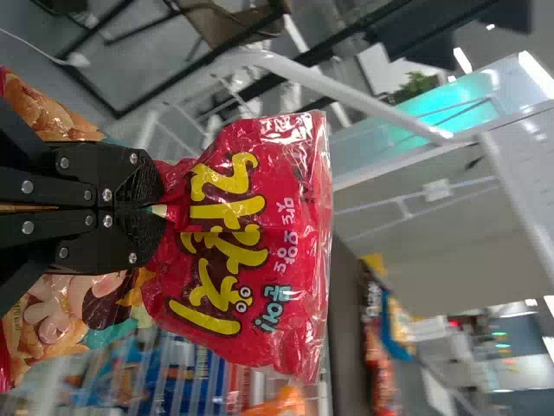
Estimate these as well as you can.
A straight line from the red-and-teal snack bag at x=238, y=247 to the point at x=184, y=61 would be 237 cm long.
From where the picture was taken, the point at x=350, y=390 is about 107 cm away.
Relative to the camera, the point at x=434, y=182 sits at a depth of 182 cm.
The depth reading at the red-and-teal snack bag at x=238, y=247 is 18 cm.
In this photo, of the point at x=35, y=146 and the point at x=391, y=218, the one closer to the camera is the point at x=35, y=146.
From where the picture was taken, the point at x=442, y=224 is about 167 cm away.
